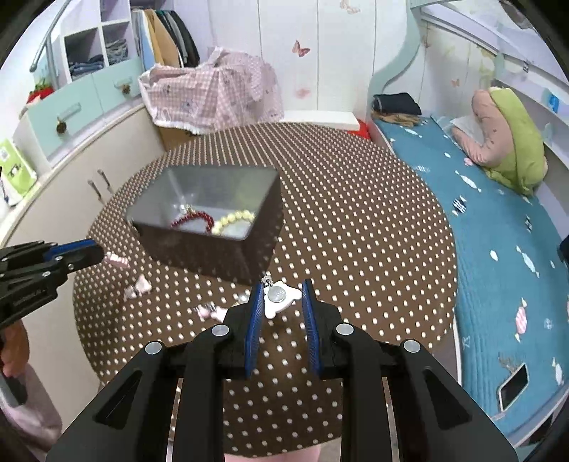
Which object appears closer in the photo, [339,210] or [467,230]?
[339,210]

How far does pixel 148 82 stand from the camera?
2.536 feet

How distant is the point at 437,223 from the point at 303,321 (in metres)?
0.21

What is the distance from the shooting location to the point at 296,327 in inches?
6.78

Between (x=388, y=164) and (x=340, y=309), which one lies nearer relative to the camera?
(x=340, y=309)

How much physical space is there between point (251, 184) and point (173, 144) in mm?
1102

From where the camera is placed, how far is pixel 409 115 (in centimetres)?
111.5

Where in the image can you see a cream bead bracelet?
[233,220]

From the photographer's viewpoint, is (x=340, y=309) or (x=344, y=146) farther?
(x=344, y=146)

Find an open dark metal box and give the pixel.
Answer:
[210,227]

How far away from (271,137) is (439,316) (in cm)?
41.2

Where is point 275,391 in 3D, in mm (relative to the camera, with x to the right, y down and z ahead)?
(-4, 118, 137)

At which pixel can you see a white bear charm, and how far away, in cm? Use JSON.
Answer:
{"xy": [279, 298], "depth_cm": 12.3}

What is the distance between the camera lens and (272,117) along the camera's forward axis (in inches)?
50.13

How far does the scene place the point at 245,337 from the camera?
73 millimetres

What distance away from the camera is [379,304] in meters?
0.18

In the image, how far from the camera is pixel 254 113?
1.09 meters

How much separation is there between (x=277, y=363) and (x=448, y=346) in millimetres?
529

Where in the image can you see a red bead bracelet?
(193, 217)

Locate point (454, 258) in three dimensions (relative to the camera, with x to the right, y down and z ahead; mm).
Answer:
(201, 25, 195)

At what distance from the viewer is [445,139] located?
1045 millimetres

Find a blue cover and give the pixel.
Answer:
(497, 227)

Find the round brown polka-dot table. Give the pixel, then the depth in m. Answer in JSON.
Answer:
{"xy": [373, 230], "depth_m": 0.234}
